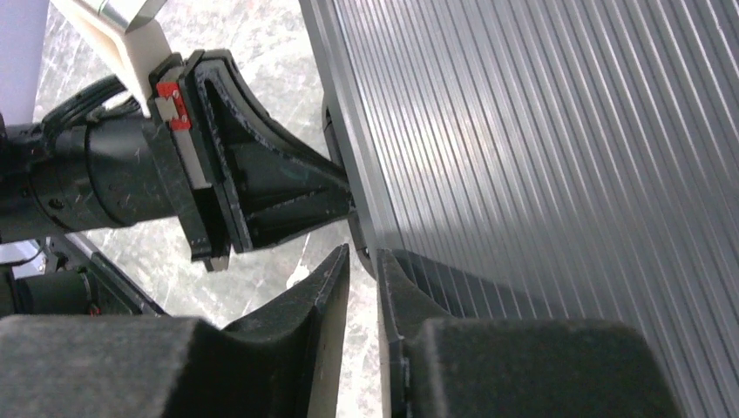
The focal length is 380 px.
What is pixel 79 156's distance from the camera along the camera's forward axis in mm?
167

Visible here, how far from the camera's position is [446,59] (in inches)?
5.56

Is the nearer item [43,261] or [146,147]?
[146,147]

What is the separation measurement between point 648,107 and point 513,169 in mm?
43

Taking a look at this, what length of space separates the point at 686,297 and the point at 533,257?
4.3cm

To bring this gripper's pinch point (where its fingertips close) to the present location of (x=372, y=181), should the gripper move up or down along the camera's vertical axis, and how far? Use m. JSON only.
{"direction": "up", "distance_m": 0.029}

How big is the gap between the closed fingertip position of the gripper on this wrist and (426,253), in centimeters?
2.5

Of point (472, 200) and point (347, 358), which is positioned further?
point (347, 358)

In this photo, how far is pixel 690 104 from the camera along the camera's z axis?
108 mm

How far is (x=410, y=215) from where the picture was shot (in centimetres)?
15.1

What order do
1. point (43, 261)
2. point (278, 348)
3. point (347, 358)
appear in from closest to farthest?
point (278, 348) < point (347, 358) < point (43, 261)

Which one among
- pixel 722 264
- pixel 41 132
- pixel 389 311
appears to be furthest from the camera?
pixel 41 132

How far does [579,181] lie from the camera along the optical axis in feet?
0.40

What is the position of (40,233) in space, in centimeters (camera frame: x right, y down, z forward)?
(-16.2, 1.3, 18.1)

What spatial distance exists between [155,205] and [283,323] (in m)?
0.14

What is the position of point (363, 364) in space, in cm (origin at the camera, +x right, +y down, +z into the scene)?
(-0.9, 11.7, 28.0)

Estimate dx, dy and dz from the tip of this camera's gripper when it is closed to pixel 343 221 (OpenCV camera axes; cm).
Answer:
(-1.9, -0.8, 13.4)

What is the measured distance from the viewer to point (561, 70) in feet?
0.40

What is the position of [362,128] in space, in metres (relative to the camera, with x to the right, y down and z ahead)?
(-0.006, -0.033, 0.160)

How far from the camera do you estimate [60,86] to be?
485 millimetres

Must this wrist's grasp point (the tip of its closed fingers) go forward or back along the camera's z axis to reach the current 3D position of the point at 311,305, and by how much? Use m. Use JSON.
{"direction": "back", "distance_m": 0.063}

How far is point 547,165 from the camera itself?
127 mm

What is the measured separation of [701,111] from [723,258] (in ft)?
0.14

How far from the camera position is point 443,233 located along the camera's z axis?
145 millimetres

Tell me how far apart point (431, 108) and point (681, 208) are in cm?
8.6
